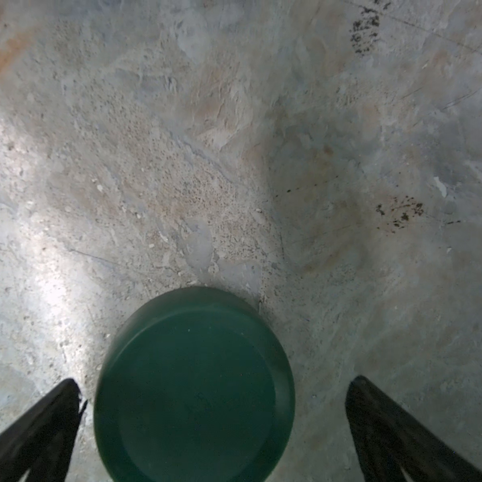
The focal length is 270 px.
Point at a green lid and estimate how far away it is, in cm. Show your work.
Pixel: (194, 407)
Edge pixels: (98, 384), (293, 384)
Size in the image = 293 - 98 = 195 px
Actual size ~ 7.6 cm
Distance from the camera = focal length * actual size / size in the image = 270 * 7.6 / 195 = 10.5 cm
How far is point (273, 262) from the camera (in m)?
0.132
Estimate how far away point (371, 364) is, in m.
0.142
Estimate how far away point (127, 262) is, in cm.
12.2
